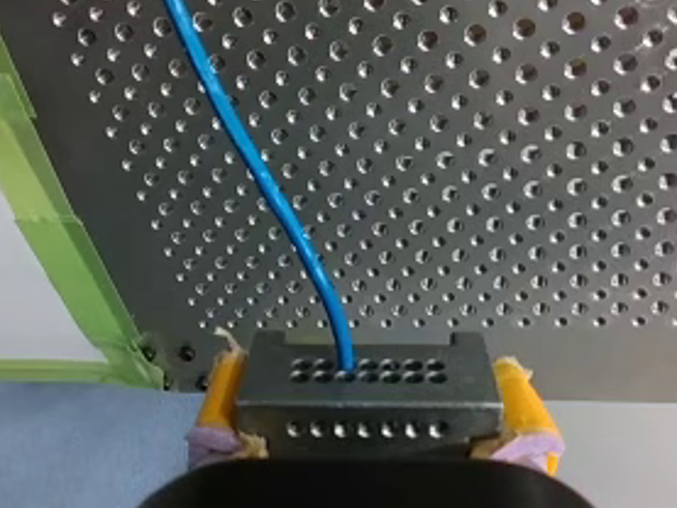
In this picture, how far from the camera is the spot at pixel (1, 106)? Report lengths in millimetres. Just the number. 392
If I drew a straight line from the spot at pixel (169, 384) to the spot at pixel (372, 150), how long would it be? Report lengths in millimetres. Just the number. 250
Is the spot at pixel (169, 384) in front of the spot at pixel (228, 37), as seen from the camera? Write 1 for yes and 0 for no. 0
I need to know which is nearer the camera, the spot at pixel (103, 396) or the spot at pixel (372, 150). spot at pixel (372, 150)
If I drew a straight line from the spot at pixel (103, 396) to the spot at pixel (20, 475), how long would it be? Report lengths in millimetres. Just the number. 115
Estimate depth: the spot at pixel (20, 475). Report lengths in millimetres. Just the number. 684
